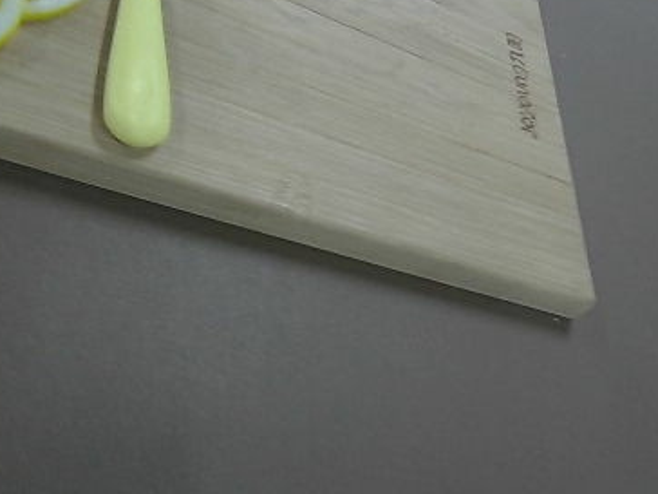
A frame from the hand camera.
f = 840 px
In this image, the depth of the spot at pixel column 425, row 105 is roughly 36.8 centimetres.
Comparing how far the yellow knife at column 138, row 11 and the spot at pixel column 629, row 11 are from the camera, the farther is the spot at pixel column 629, row 11.
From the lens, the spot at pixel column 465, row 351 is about 33.2 centimetres away.
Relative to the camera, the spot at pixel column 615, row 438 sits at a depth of 34.8 centimetres.
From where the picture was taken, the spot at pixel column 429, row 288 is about 33.9 centimetres away.
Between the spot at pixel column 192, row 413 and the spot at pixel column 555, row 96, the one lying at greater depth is the spot at pixel column 555, row 96.
